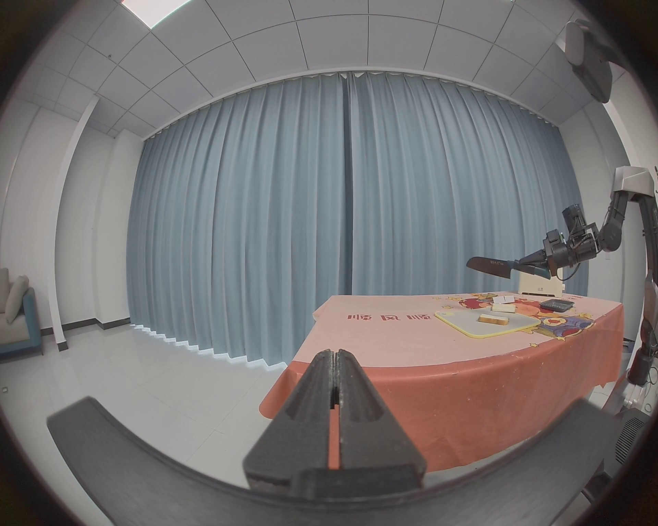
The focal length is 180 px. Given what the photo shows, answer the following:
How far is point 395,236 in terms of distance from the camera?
126.1 cm

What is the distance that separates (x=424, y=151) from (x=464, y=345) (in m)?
1.505

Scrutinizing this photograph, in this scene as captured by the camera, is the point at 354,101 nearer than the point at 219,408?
No

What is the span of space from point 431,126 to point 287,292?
6.141 feet

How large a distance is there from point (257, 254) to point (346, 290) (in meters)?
0.750

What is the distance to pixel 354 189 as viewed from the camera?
1.238 metres

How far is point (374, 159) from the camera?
1.242m

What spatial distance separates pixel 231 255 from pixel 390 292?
51.29 inches

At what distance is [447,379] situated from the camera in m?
0.189

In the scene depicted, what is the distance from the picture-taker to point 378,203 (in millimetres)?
1236

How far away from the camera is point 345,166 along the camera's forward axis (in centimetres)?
128.2

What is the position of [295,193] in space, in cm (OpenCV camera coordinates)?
(-25.4, -52.0, 131.6)

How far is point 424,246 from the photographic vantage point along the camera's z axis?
122.8cm

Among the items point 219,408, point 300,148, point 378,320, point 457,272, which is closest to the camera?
point 378,320

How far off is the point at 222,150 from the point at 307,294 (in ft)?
5.213

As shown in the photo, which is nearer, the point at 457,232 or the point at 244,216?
the point at 457,232

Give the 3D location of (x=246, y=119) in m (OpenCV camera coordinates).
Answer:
(-0.824, -1.441, 1.407)

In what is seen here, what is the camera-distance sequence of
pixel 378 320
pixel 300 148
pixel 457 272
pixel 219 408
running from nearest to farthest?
1. pixel 378 320
2. pixel 219 408
3. pixel 457 272
4. pixel 300 148

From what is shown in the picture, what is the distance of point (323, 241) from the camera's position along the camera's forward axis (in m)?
1.283

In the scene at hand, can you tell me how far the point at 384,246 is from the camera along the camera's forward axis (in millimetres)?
1225

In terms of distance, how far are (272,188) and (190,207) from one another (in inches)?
35.52

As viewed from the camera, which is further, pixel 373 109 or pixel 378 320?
pixel 373 109

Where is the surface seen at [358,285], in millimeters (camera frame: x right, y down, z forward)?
(213, 169, 1234)
